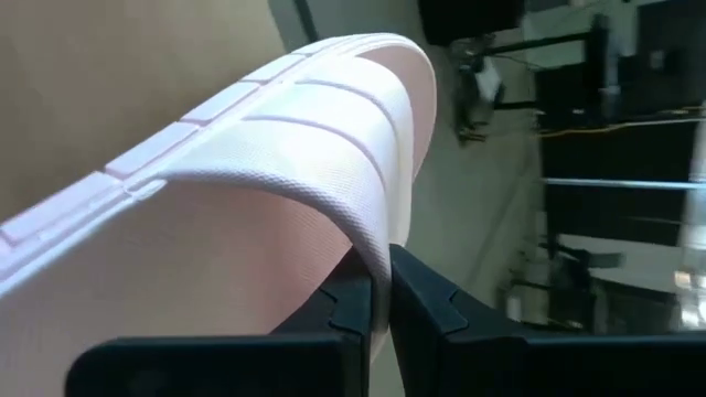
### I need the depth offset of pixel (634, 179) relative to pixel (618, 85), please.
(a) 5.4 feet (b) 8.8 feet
a

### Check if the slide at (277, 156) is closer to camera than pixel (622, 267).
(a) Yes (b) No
a

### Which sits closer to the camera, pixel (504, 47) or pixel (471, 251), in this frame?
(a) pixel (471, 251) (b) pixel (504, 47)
b

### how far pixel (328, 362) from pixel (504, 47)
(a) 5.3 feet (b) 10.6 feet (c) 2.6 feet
b

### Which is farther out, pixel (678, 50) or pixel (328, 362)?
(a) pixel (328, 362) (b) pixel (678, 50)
b

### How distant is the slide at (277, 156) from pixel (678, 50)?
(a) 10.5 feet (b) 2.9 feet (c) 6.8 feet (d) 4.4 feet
a

